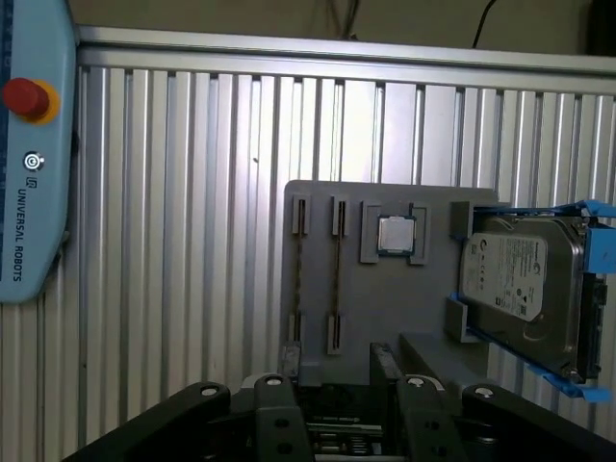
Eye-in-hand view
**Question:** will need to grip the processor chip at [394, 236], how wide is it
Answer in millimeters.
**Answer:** 32 millimeters

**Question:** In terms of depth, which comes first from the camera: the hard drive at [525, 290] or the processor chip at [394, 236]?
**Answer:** The hard drive

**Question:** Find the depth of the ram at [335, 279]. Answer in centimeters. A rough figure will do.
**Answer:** 36 centimeters

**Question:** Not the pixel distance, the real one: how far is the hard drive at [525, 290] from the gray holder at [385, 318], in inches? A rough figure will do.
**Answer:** 5 inches

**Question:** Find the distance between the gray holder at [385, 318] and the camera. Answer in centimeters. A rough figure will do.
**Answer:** 37 centimeters

